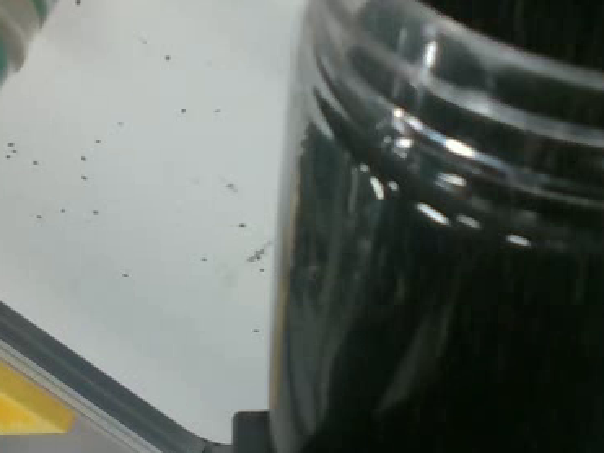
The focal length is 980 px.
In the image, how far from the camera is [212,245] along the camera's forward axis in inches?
21.32

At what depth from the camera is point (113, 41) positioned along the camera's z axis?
1.393 ft

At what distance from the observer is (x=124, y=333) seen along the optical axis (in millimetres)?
689

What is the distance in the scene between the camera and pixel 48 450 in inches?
56.40

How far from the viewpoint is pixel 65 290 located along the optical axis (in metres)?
0.662

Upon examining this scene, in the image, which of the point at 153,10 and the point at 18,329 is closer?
the point at 153,10

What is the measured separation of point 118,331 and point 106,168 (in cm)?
21.1

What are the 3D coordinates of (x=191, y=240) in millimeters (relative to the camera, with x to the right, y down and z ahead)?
(-62, 8, 547)

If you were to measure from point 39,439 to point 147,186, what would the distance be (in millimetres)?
1038

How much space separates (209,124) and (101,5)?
7.4cm

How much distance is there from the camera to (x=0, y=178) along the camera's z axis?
560 mm

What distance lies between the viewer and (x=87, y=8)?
413mm

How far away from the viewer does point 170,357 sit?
701mm

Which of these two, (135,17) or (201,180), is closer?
(135,17)

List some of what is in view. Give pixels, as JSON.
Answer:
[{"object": "jar", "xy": [516, 263]}]

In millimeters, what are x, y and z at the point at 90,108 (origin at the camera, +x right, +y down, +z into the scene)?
(-102, -57, 471)

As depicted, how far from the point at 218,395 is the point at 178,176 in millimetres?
278

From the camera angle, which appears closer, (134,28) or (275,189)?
(134,28)
